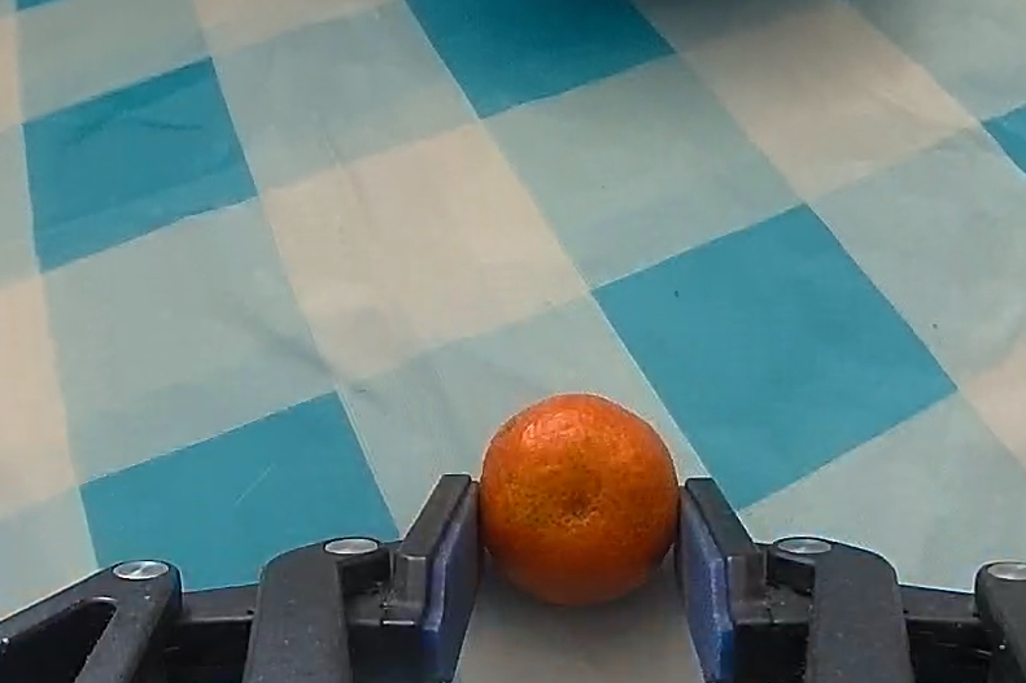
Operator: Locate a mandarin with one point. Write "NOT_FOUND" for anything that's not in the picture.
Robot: (579, 498)
